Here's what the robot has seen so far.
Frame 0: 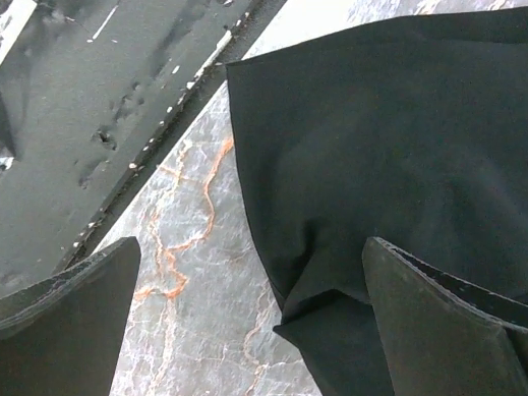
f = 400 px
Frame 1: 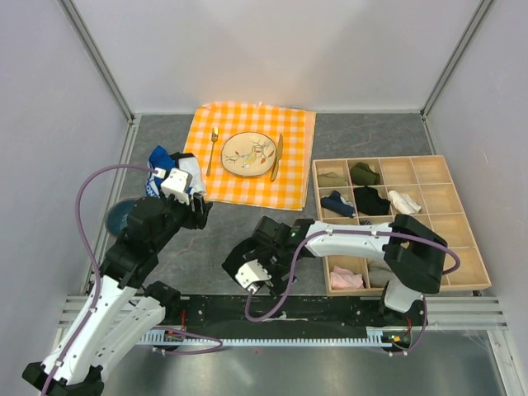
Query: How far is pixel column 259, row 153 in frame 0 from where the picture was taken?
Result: Its depth is about 16.5 cm.
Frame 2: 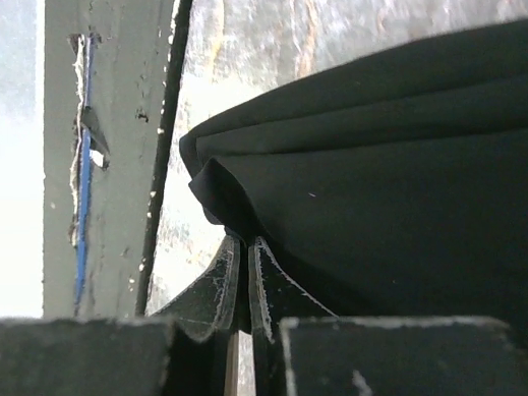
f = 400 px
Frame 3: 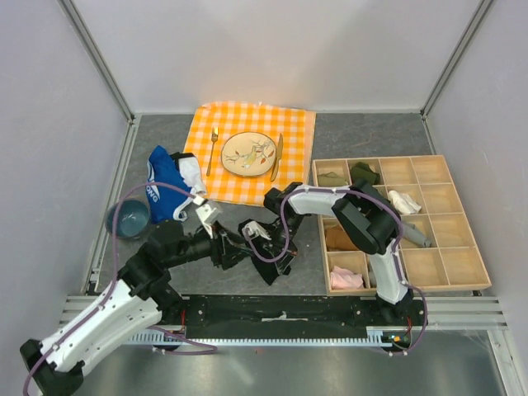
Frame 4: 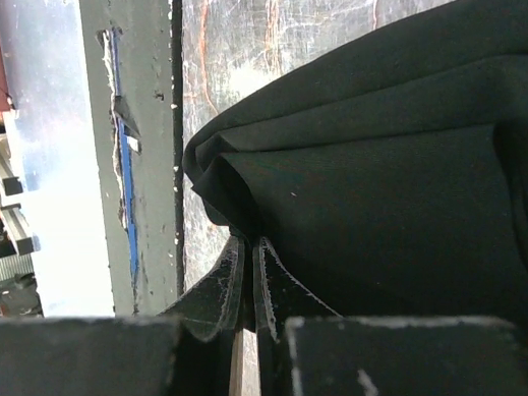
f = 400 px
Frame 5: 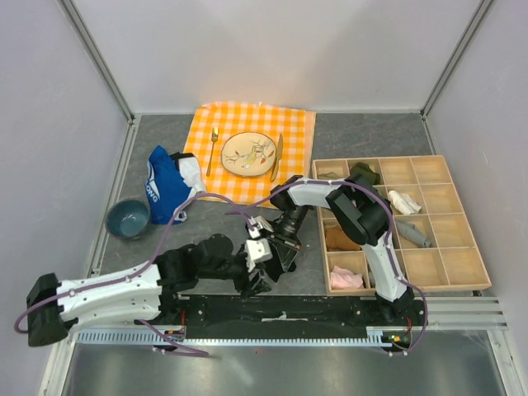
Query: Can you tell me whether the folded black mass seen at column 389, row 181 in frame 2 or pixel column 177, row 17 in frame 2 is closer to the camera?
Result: The folded black mass seen at column 389, row 181 in frame 2 is closest.
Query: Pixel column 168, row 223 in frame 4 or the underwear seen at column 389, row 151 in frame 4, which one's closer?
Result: the underwear seen at column 389, row 151 in frame 4
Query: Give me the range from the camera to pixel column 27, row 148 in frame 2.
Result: 27.4 cm from the camera.
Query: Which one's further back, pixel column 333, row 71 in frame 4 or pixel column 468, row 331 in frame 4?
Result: It's pixel column 333, row 71 in frame 4.
